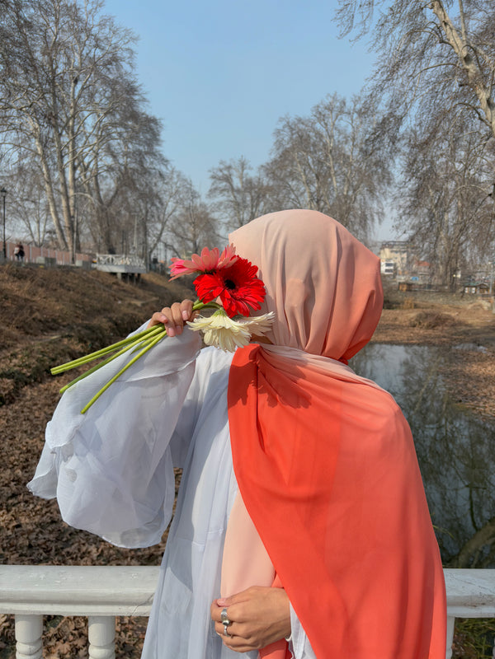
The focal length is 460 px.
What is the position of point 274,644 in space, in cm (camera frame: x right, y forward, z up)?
(7, 113, -78)

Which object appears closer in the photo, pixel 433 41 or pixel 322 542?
pixel 322 542

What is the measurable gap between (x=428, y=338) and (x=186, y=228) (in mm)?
35565

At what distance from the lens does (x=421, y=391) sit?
1009 cm

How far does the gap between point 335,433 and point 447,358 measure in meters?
14.2

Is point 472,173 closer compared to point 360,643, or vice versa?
point 360,643

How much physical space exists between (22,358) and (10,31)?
7.19 meters

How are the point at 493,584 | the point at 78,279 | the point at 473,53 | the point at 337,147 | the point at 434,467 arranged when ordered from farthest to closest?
1. the point at 337,147
2. the point at 78,279
3. the point at 473,53
4. the point at 434,467
5. the point at 493,584

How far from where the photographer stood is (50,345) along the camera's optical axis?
10.5m

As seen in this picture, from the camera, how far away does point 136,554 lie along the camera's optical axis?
4.25 metres

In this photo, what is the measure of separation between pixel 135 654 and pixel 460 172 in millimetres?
9546

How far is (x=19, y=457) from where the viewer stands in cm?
601

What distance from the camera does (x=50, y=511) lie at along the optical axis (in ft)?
16.3

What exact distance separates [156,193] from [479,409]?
23688 mm

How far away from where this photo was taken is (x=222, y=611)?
3.63 ft

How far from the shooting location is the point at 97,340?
13070 millimetres

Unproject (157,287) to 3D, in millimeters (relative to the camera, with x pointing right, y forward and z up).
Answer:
(-6005, 30406, 2769)

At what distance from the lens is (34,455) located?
242 inches

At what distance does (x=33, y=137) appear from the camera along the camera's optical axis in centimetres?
2009

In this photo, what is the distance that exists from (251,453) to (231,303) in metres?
0.39

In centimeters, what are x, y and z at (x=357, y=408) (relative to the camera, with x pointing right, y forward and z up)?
(28, 115, -20)

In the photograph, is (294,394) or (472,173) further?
(472,173)

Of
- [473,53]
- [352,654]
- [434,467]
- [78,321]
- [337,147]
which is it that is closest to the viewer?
[352,654]
